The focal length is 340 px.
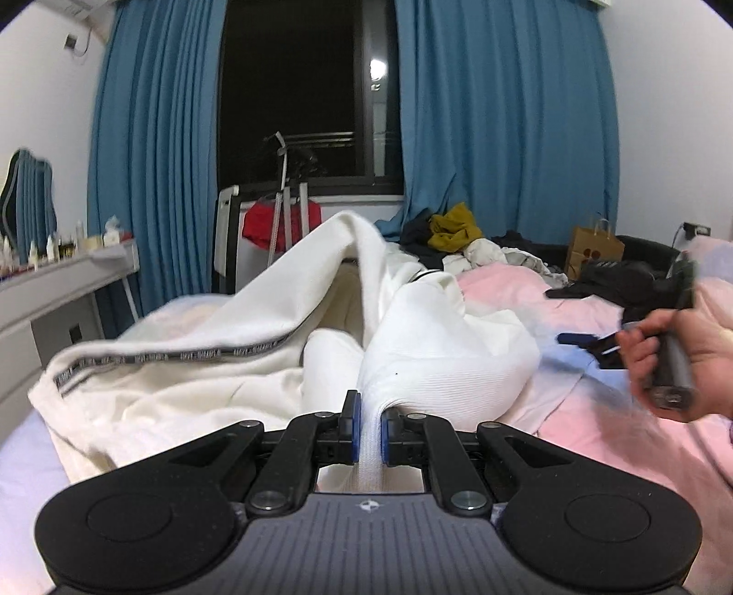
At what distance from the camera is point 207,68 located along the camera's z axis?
132.7 centimetres

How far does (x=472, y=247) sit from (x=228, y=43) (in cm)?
187.0

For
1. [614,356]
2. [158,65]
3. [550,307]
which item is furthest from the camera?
[158,65]

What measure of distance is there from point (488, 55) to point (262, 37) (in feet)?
4.339

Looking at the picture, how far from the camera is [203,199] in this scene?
5.102ft

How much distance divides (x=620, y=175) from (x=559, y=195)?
59.3cm

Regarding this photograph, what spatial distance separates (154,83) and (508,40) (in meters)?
2.050

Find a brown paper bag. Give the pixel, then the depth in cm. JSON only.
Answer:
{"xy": [593, 250], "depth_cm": 156.2}

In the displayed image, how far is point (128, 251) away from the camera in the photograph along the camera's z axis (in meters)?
1.480

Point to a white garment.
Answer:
(193,361)

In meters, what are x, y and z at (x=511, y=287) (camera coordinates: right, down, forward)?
(0.295, -0.062, 0.680)

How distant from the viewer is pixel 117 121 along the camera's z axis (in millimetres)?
1353

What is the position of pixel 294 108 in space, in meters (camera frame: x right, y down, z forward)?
(-0.434, -1.181, 1.652)

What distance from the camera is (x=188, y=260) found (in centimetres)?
166.0

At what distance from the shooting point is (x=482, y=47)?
1.409m

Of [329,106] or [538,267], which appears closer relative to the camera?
[538,267]

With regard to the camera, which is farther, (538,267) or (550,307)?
(538,267)

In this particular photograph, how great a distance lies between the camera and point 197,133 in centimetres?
143.7

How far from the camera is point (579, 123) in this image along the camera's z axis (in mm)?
1562
